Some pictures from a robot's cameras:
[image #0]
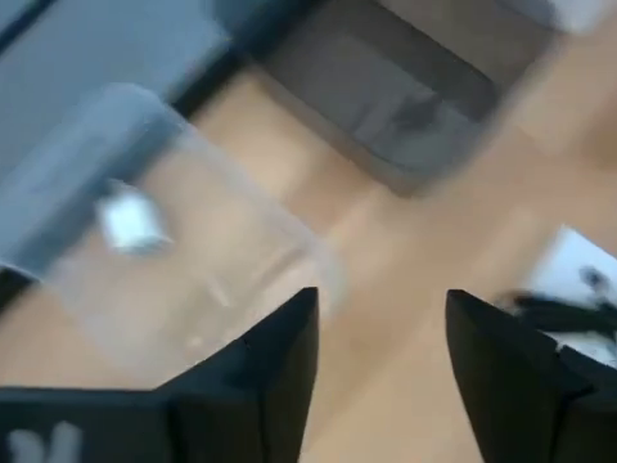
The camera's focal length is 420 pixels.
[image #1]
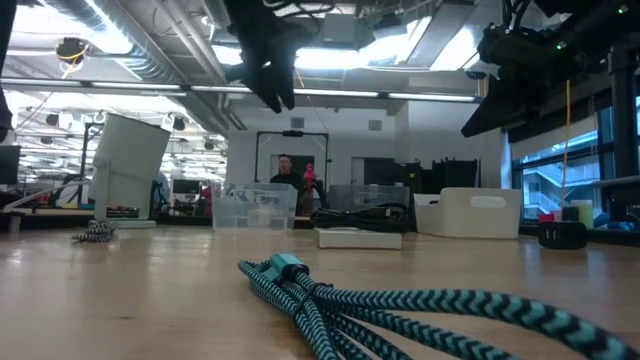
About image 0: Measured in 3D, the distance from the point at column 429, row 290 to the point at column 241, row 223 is 151 millimetres.
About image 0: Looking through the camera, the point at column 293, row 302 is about 96 millimetres away.
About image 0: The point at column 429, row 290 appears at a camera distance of 297 millimetres.
